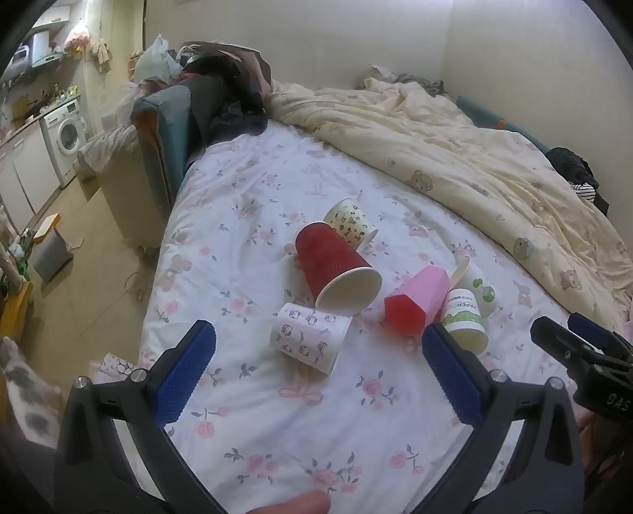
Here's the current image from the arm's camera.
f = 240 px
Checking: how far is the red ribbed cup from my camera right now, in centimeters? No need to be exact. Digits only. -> 27
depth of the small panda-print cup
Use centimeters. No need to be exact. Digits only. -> 22
